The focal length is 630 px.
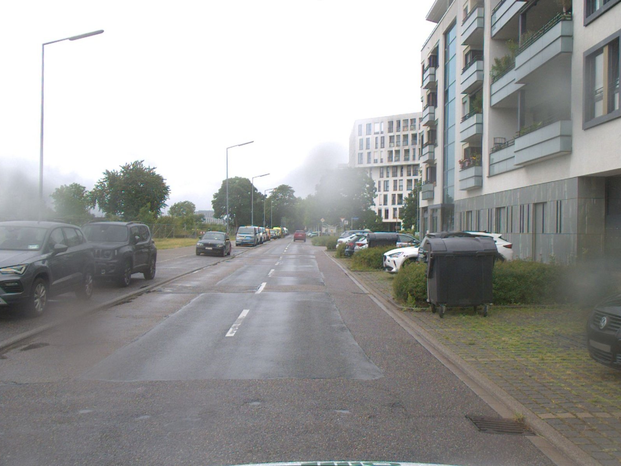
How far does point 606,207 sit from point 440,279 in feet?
45.5

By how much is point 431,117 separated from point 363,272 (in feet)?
81.6

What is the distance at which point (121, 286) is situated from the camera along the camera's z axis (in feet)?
54.5

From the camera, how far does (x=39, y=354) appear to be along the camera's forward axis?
844 centimetres

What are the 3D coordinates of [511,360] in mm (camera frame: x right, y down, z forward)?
(2623, 1578, 8156)

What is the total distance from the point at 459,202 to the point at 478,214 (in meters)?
4.11

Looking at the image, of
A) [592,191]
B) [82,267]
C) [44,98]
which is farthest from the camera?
[44,98]

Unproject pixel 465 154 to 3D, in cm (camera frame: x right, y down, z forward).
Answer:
(962, -462, 3884)

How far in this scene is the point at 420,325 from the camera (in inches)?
454

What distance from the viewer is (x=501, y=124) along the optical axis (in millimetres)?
33690

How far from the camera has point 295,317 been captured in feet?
38.8

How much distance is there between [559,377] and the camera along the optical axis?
7.16 m

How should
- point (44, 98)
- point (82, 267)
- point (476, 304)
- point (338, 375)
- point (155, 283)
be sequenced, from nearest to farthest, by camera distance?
point (338, 375) < point (476, 304) < point (82, 267) < point (155, 283) < point (44, 98)

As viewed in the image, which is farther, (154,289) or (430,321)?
(154,289)

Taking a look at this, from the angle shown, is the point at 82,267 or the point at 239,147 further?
the point at 239,147

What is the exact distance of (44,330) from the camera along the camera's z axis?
10171 millimetres

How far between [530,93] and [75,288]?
23589 mm

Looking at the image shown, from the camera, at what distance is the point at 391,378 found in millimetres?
6965

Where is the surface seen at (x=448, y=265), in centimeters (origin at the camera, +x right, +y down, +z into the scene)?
(264, 60, 1193)

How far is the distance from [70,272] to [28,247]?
60.9 inches

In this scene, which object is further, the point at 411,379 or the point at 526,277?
the point at 526,277

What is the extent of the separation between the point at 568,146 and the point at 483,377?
722 inches

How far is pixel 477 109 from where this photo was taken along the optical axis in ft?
116
